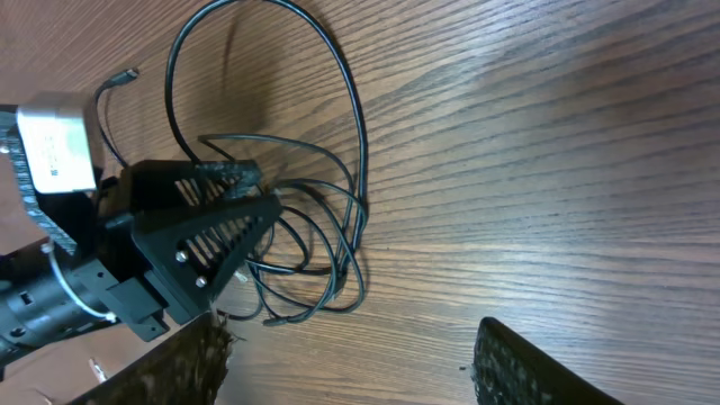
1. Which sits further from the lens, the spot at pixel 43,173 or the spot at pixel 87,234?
Checking the spot at pixel 87,234 against the spot at pixel 43,173, the farther from the camera turns out to be the spot at pixel 87,234.
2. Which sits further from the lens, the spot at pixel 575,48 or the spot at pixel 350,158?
Checking the spot at pixel 350,158 against the spot at pixel 575,48, the farther from the camera turns out to be the spot at pixel 350,158.
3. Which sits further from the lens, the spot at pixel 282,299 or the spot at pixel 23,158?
Checking the spot at pixel 23,158 against the spot at pixel 282,299, the farther from the camera turns out to be the spot at pixel 282,299.
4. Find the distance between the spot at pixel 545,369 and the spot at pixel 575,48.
From the spot at pixel 545,369 to the spot at pixel 575,48 it is 172 mm.
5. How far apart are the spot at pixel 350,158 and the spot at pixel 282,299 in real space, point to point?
The vector from the spot at pixel 350,158 to the spot at pixel 282,299 has a length of 197 mm.
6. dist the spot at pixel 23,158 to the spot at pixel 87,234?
Between the spot at pixel 23,158 and the spot at pixel 87,234, the distance is 49 mm.
